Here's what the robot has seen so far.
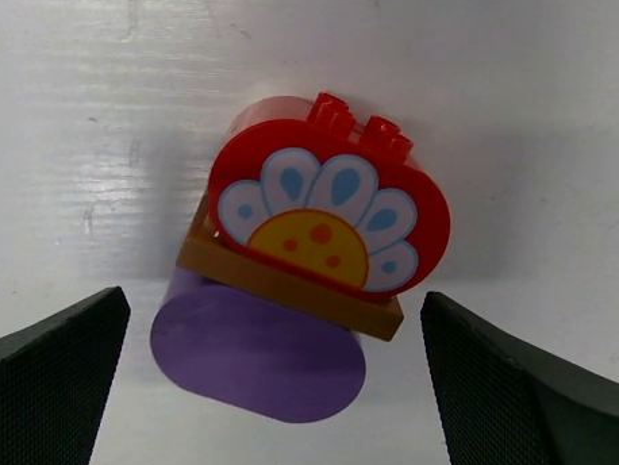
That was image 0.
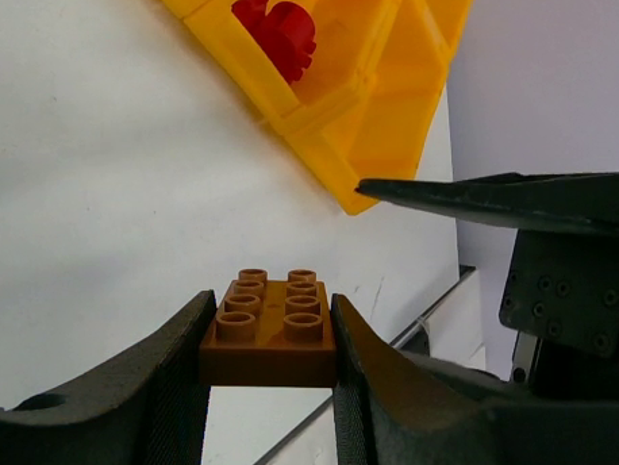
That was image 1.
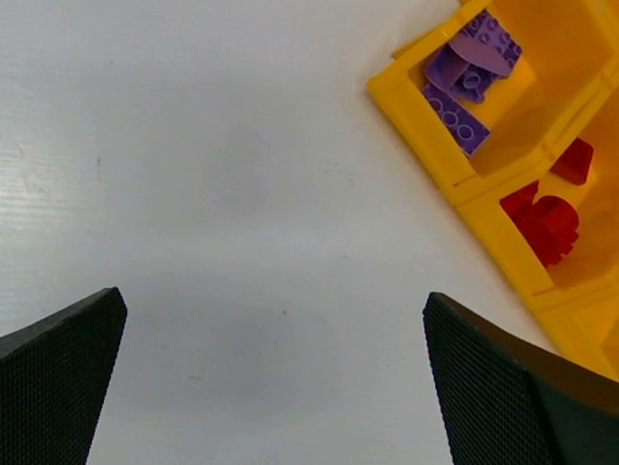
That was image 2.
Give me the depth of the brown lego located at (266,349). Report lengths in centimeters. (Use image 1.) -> The depth is 11.4 cm.
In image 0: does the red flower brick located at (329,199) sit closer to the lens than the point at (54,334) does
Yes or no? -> no
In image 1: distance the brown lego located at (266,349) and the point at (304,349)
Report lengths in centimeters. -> ~0.8 cm
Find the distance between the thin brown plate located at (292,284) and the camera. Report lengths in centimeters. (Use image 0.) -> I'd say 14.1 cm.
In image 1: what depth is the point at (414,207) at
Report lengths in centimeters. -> Roughly 18.0 cm from the viewpoint.
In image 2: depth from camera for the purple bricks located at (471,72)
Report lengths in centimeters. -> Depth: 41.1 cm.
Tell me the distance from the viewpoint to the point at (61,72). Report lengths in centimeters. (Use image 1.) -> Its depth is about 30.2 cm.
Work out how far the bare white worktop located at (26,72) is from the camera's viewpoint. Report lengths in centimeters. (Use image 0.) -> I'd estimate 14.6 cm.
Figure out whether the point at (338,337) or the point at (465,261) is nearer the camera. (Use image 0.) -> Looks like the point at (338,337).
